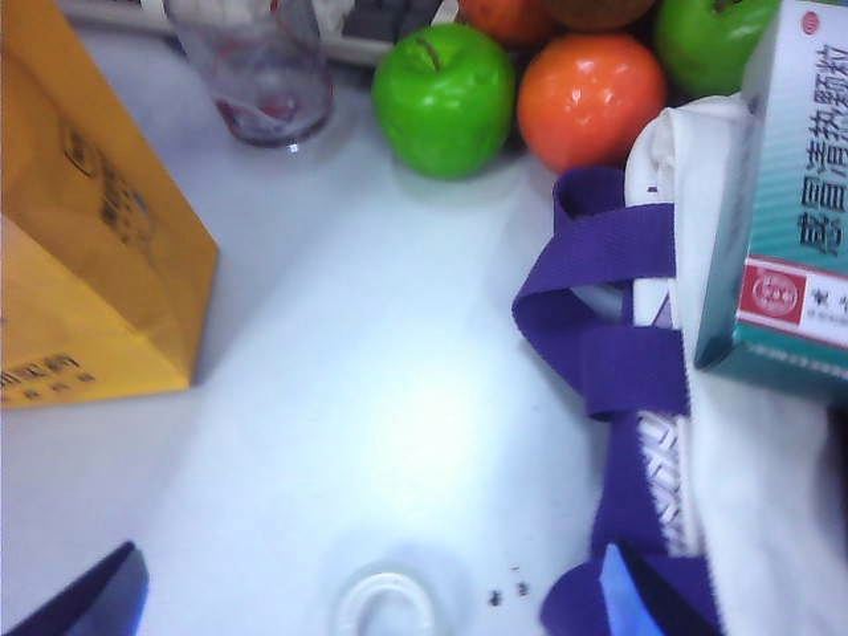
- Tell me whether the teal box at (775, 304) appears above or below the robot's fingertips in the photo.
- Above.
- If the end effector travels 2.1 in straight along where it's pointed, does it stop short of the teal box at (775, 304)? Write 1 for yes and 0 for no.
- 1
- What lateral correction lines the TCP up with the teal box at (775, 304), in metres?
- Right: 0.12 m.
